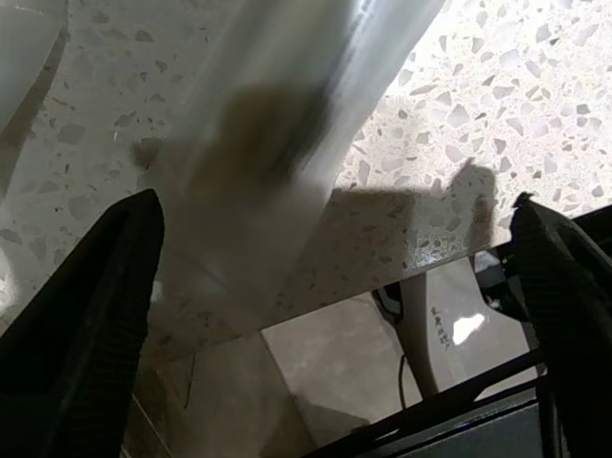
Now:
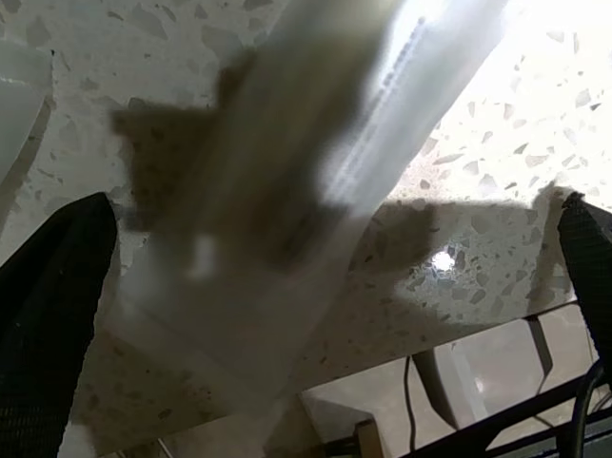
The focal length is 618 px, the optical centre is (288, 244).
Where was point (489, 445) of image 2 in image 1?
[477, 397]
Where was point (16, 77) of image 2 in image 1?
[36, 8]
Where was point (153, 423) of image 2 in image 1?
[154, 349]
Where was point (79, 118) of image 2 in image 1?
[91, 49]
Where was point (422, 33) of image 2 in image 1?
out of view
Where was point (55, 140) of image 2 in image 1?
[69, 69]
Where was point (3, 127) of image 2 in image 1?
[23, 52]
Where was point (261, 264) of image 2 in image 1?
[254, 190]
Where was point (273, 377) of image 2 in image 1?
[266, 304]
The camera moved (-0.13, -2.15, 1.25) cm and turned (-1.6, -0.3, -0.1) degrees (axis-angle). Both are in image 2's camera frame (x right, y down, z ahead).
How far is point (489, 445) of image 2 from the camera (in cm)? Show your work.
Same point in image 1: (477, 397)
Lens distortion: small
Corrected for the turn = (477, 397) rotated by (1.6, 0.3, 0.1) degrees = (479, 379)
Disparity in y = 379 − 445 = -66 px
Pixels from centre = 379 − 244 = 135 px
Depth = (focal length × move down − pixels from centre × move ahead) ÷ disparity = (618 × (-2.15) − 135 × 1.25) ÷ (-66) = (-1328.7 − 168.75) ÷ (-66) = -1497.45 ÷ (-66) = 22.7 cm
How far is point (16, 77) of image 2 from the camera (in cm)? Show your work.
Same point in image 1: (36, 8)
Lens distortion: small
Corrected for the turn = (36, 8) rotated by (1.6, 0.3, 0.1) degrees = (37, -12)
Disparity in y = -12 − 77 = -89 px
Pixels from centre = -12 − 244 = -256 px
Depth = (focal length × move down − pixels from centre × move ahead) ÷ disparity = (618 × (-2.15) − (-256) × 1.25) ÷ (-89) = (-1328.7 − (-320)) ÷ (-89) = -1008.7 ÷ (-89) = 11.3 cm
